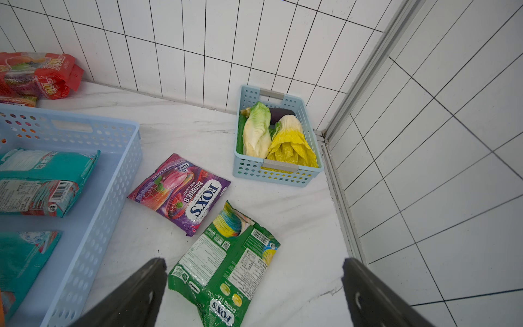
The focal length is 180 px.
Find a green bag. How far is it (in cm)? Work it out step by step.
Location: (223, 268)
Edge pixels: (194, 244), (254, 293)
Size in the image = √((254 - 194)² + (293 - 244)²) = 77 px
Actual size ≈ 12.6 cm
Depth = focal length · actual size / size in the image = 180 · 12.6 / 77 = 29.5 cm
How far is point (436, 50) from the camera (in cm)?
35.5
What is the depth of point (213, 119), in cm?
56.3
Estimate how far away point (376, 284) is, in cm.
7.3
